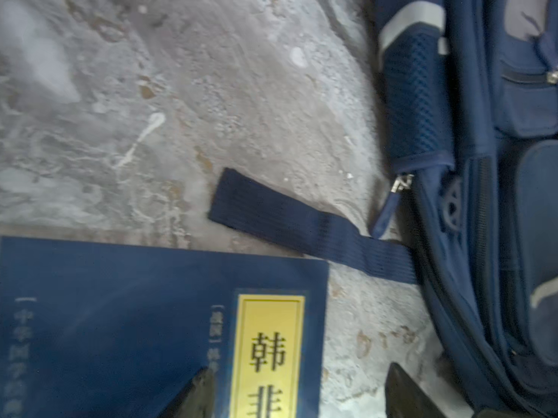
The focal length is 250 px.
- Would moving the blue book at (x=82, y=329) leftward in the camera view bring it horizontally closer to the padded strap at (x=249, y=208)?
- no
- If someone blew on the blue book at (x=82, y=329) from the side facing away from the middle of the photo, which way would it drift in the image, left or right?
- right
